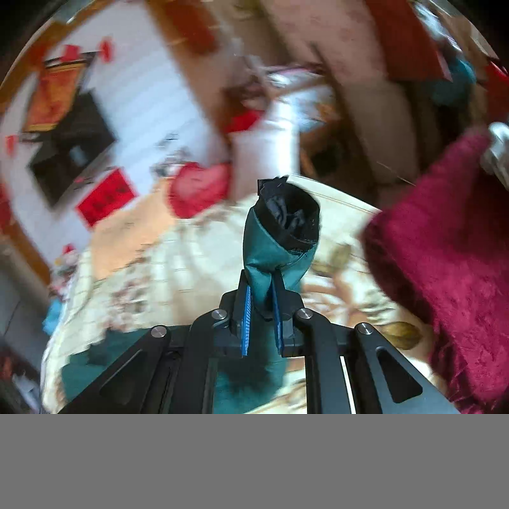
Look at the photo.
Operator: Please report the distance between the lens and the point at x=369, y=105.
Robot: 70.0cm
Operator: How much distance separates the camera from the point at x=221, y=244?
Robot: 51.2cm
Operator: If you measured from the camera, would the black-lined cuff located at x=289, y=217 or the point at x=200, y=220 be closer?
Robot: the black-lined cuff located at x=289, y=217
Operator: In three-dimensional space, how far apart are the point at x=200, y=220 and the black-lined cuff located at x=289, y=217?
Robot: 70.6cm
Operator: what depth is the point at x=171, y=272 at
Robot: 50.2cm
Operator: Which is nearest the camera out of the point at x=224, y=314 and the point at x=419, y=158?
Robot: the point at x=224, y=314
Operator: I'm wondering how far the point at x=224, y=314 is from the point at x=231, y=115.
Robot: 122.6cm
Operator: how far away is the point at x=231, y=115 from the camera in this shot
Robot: 106.2cm
